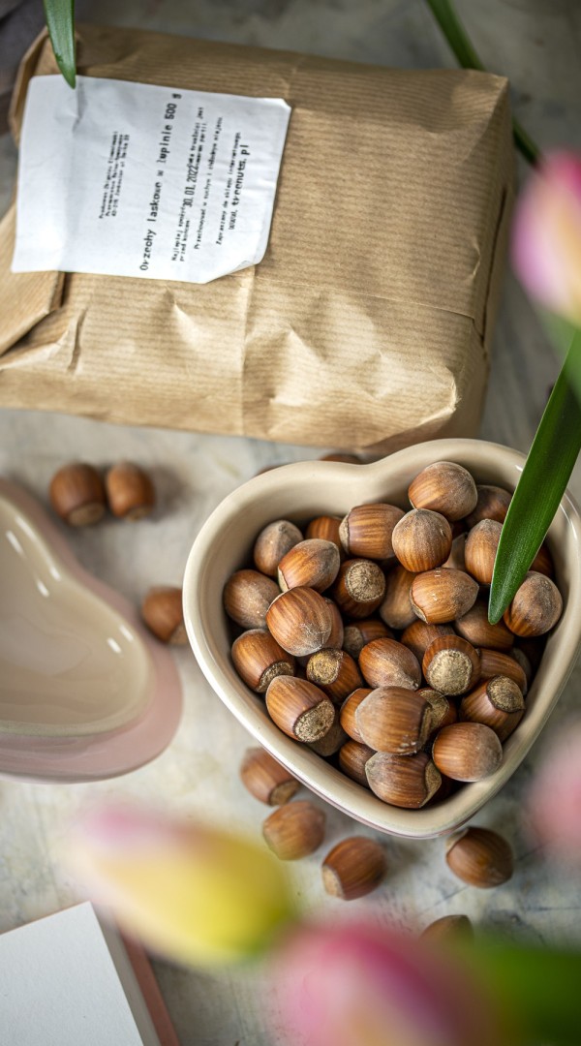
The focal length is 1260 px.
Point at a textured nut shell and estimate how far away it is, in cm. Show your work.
Location: (467, 751)
Edge pixels: (433, 750), (502, 753)
Span in pixels = √((502 − 433)² + (753 − 750)²) = 69 px
Physical span ≈ 1.9 cm
Depth = focal length × physical span / span in pixels = 1260 × 1.9 / 69 = 34.7 cm
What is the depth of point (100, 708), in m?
0.404
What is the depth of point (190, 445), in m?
0.454
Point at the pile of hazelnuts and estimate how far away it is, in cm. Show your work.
Location: (393, 637)
Edge pixels: (324, 518), (480, 779)
Span in pixels = √((480 − 324)² + (779 − 518)²) = 304 px
Physical span ≈ 8.8 cm
Depth = focal length × physical span / span in pixels = 1260 × 8.8 / 304 = 36.5 cm
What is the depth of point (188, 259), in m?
0.384
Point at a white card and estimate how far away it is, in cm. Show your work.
Location: (144, 179)
Edge pixels: (18, 181), (276, 177)
Span in pixels = √((276 − 18)² + (181 − 177)²) = 258 px
Physical span ≈ 7.9 cm
Depth = focal length × physical span / span in pixels = 1260 × 7.9 / 258 = 38.6 cm
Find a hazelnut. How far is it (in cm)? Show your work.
Location: (403, 779)
Edge pixels: (365, 771), (439, 785)
Span in pixels = √((439 − 365)² + (785 − 771)²) = 75 px
Physical span ≈ 2.1 cm
Depth = focal length × physical span / span in pixels = 1260 × 2.1 / 75 = 35.3 cm
